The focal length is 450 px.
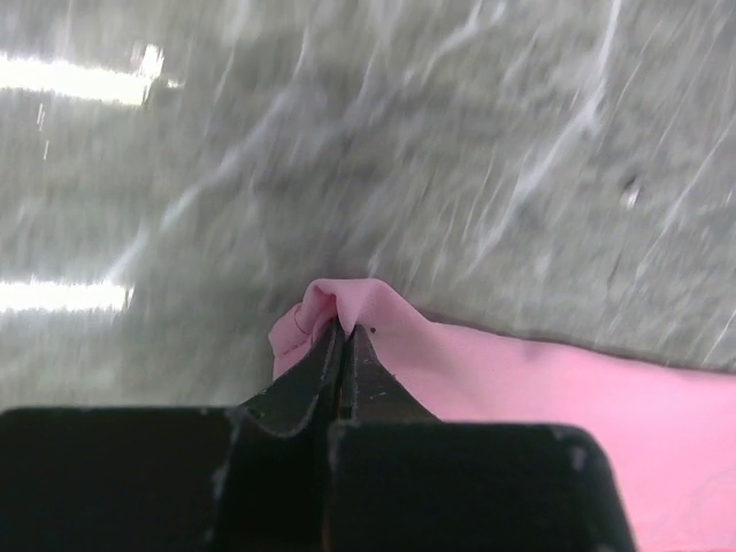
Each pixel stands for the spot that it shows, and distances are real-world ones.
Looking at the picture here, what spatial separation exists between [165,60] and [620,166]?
0.16m

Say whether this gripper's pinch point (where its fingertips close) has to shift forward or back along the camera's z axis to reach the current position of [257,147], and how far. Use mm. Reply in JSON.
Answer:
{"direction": "back", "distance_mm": 19}

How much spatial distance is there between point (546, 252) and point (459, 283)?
3.9 centimetres

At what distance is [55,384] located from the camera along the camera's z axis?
0.436 ft

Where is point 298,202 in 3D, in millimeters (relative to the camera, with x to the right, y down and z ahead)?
(-21, -23, 139)

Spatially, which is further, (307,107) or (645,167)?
(645,167)

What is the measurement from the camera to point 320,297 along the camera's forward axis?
148mm

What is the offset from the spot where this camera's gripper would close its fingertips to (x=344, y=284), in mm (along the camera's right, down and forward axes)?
(-1, -16, 1)

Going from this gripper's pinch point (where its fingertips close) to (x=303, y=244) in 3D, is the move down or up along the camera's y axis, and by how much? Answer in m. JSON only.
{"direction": "up", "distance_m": 0.029}

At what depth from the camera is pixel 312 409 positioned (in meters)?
0.08

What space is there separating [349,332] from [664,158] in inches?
5.82

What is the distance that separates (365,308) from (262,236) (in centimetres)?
4.3

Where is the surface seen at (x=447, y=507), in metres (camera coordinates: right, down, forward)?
(0.005, 0.015, 0.030)

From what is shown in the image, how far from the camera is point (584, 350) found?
198 millimetres

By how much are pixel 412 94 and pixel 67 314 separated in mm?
121

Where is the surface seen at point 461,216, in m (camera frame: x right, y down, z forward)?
(0.034, -0.022, 0.159)

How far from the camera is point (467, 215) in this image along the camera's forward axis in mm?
159

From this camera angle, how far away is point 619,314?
0.652 ft

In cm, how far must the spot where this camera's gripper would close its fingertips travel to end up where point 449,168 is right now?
6.4

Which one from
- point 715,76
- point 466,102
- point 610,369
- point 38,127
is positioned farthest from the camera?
point 610,369

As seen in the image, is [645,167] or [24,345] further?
[645,167]

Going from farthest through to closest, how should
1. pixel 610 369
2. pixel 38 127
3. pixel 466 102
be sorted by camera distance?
pixel 610 369
pixel 466 102
pixel 38 127

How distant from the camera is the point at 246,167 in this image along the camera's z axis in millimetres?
131

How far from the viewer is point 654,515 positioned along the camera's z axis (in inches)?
9.60

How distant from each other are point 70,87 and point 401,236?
102mm

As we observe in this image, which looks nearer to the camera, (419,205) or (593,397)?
(419,205)

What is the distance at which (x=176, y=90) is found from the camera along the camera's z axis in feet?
0.39
